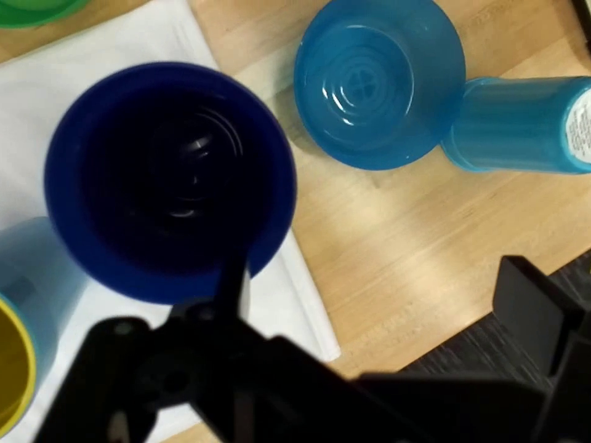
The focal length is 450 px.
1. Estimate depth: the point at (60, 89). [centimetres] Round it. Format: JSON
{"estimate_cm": 31}
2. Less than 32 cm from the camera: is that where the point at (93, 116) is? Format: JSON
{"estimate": true}
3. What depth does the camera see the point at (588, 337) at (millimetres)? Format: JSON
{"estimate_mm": 102}
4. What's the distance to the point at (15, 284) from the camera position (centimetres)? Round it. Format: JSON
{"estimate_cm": 20}
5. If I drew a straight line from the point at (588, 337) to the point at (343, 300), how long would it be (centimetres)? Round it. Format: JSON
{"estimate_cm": 28}
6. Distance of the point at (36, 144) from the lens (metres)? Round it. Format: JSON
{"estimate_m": 0.31}
